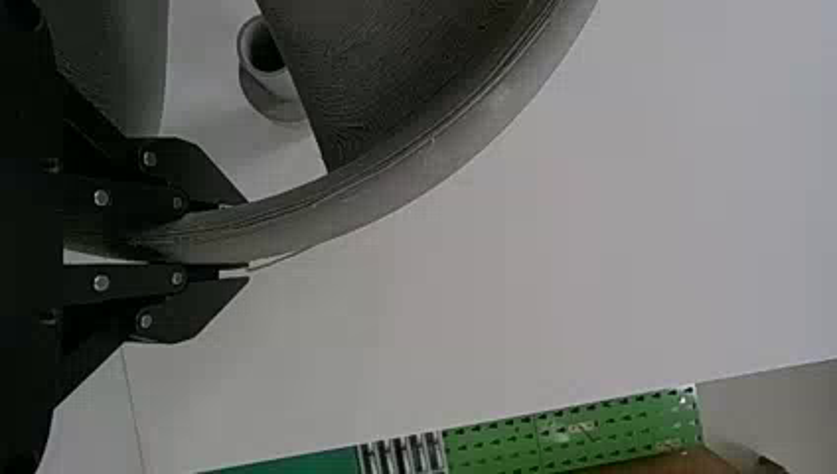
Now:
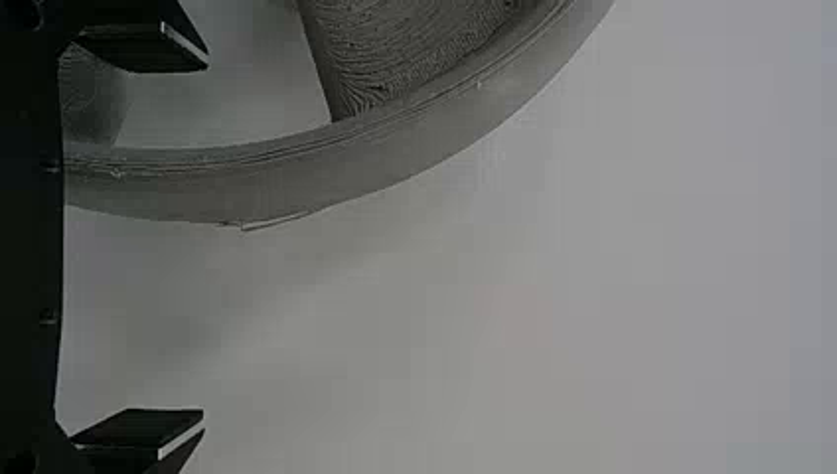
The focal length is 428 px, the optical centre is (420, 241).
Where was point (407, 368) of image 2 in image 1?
[353, 347]
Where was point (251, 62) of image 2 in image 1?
[265, 158]
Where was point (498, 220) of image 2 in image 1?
[408, 270]
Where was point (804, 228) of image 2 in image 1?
[561, 286]
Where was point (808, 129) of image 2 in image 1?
[571, 235]
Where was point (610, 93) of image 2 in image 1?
[476, 204]
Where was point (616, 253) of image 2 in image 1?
[468, 293]
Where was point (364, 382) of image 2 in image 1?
[329, 353]
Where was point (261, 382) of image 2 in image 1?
[269, 351]
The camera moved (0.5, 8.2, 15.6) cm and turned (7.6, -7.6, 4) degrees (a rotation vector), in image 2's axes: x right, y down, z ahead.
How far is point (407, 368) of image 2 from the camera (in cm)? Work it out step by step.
Match in image 1: (353, 347)
Lens distortion: small
Without the rotation = (353, 347) rotated by (-7.6, 7.6, -4) degrees = (418, 411)
Parallax in y = 411 − 368 = 43 px
Pixels from centre = 411 − 241 = 170 px
Depth = (focal length × move down − pixels from centre × move ahead) / parallax = (428 × 8.2 − 170 × 15.6) / 43 = (3509.6 − 2652) / 43 = 857.6 / 43 = 19.9 cm
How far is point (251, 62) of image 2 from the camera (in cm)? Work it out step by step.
Match in image 1: (265, 158)
Lens distortion: small
Without the rotation = (265, 158) rotated by (-7.6, 7.6, -4) degrees = (325, 226)
Parallax in y = 226 − 62 = 164 px
Pixels from centre = 226 − 241 = -15 px
Depth = (focal length × move down − pixels from centre × move ahead) / parallax = (428 × 8.2 − (-15) × 15.6) / 164 = (3509.6 − (-234)) / 164 = 3743.6 / 164 = 22.8 cm
